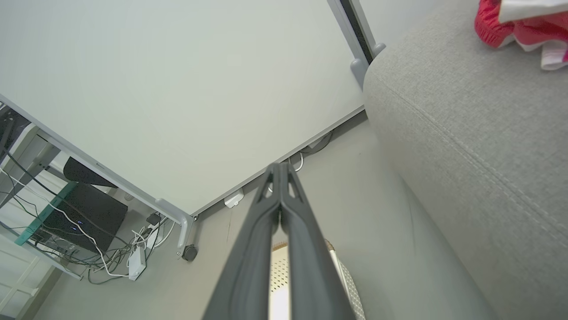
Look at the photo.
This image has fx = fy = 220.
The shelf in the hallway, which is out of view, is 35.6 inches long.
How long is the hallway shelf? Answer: 35.6 inches
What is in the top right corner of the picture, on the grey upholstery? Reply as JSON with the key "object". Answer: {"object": "red and white fabric"}
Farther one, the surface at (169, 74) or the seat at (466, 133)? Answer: The surface at (169, 74).
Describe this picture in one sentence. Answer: A gripper points down over a grey floor with a pale perforated basket below it, a grey upholstered piece of furniture with red and white fabric on the right, a large white panel on a metal frame behind, and tangled cables on the left.
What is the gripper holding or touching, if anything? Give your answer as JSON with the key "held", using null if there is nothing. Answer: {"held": null}
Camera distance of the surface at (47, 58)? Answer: About 585 millimeters.
